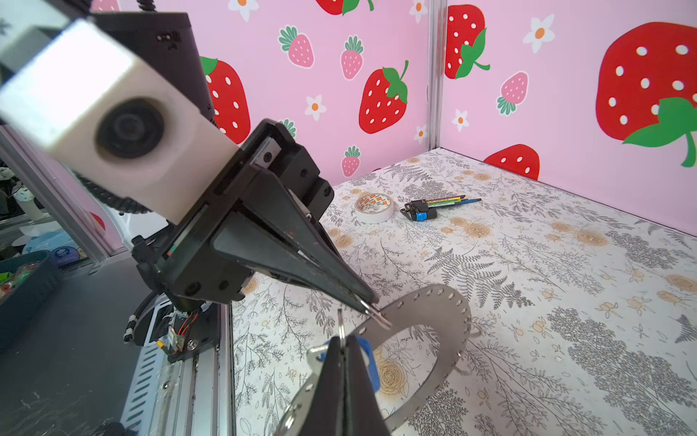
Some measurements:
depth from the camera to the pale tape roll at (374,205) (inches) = 23
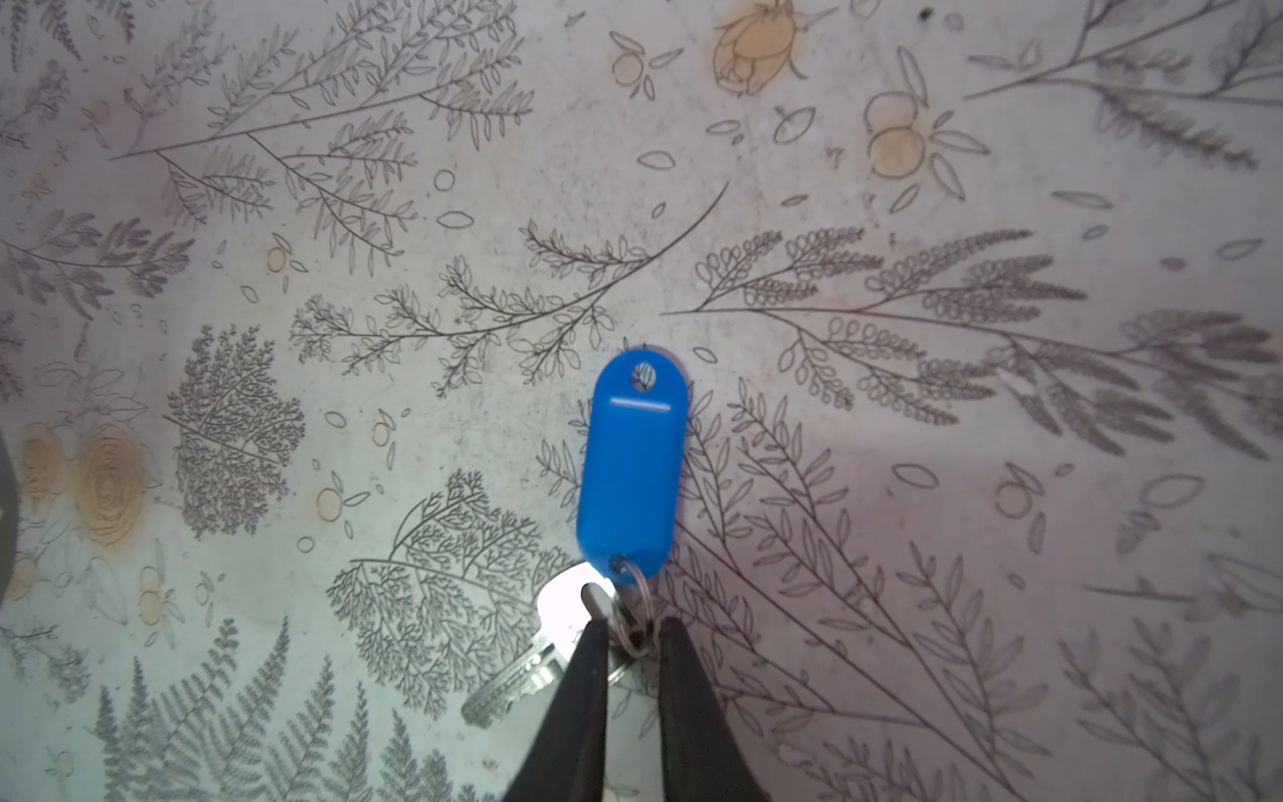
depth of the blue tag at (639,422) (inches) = 4
